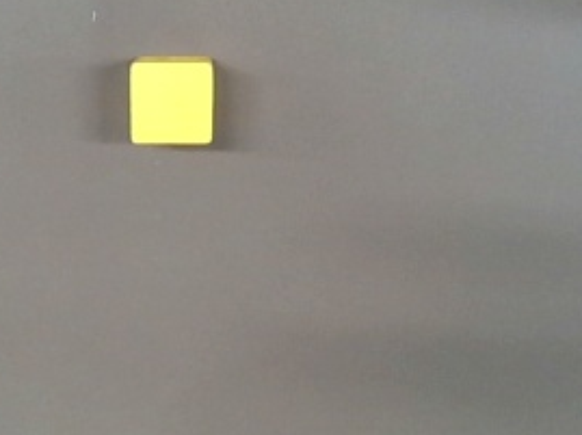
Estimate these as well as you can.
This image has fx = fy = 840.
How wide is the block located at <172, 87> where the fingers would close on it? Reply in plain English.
Best guess: 0.049 meters.
